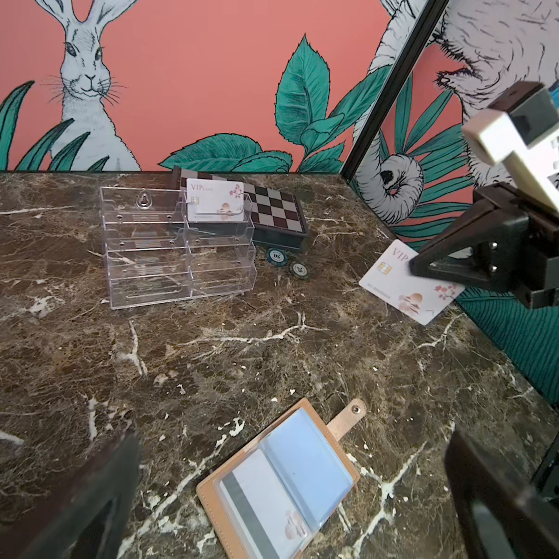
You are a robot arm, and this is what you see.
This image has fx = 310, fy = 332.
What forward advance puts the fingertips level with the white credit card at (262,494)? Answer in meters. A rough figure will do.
0.13
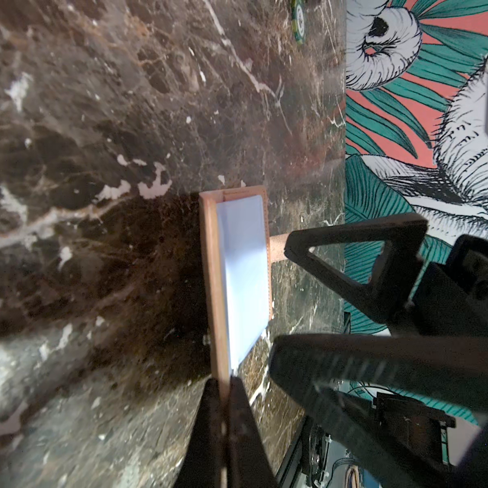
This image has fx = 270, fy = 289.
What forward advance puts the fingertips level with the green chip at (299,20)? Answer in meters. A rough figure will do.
0.29
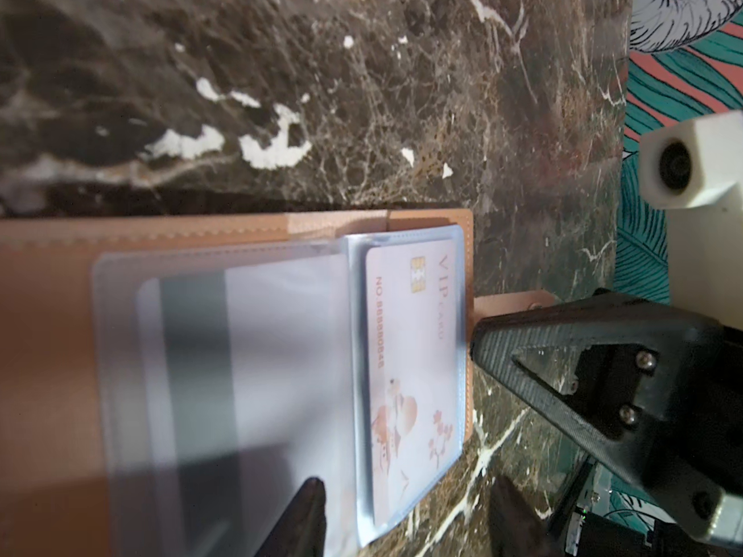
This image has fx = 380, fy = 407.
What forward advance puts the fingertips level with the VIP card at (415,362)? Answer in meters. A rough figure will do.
0.05
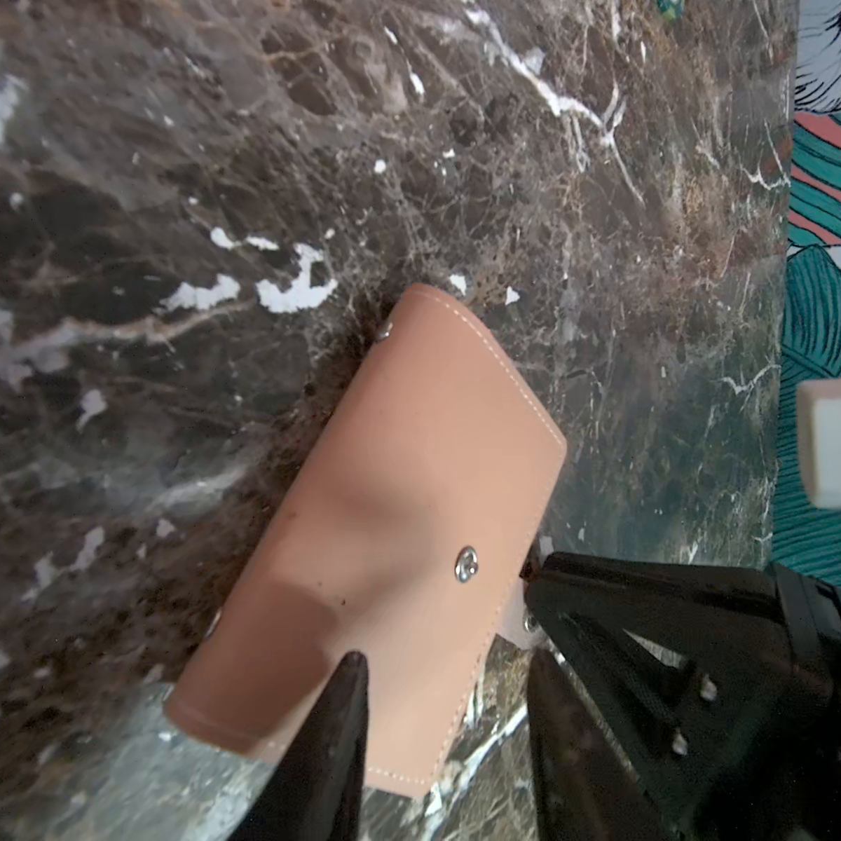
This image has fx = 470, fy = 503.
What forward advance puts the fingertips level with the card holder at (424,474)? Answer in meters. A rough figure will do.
0.04
